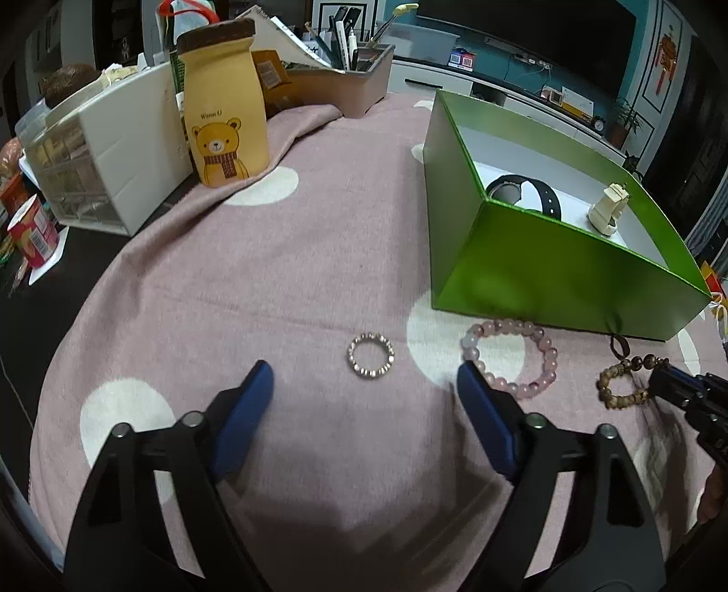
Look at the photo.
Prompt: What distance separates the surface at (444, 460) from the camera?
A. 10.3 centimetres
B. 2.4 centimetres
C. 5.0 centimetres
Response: A

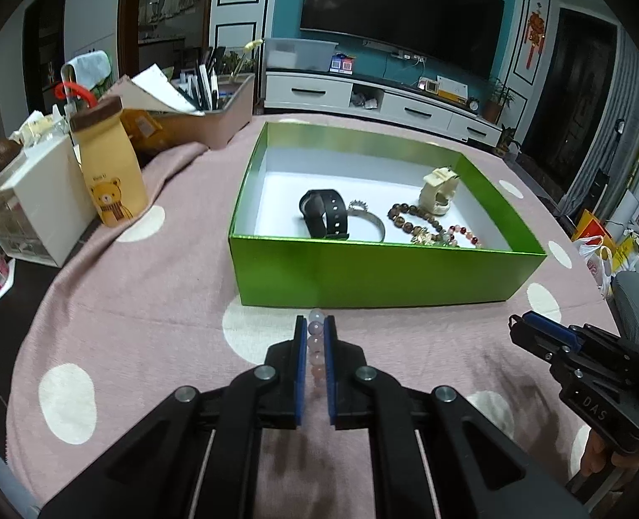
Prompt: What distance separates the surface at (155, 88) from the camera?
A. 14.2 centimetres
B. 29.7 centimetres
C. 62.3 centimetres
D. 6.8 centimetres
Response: B

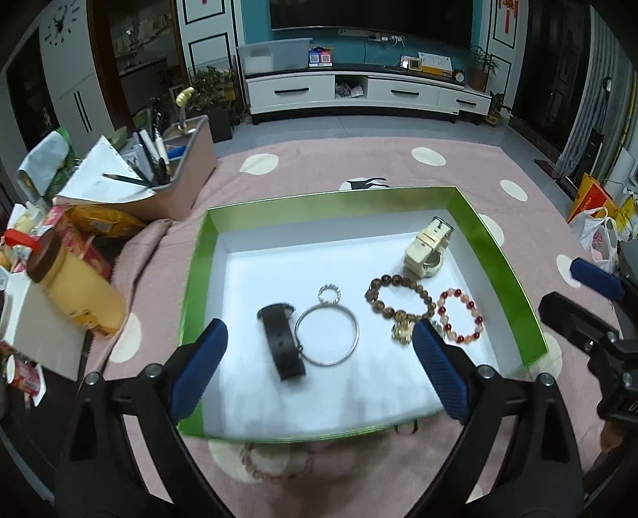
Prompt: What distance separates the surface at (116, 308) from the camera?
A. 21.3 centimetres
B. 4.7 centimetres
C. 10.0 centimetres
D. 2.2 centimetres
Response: A

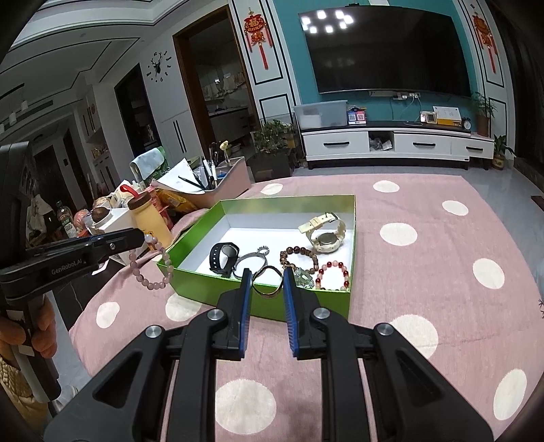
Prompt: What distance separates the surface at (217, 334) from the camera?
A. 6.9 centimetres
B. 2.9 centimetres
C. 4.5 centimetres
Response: A

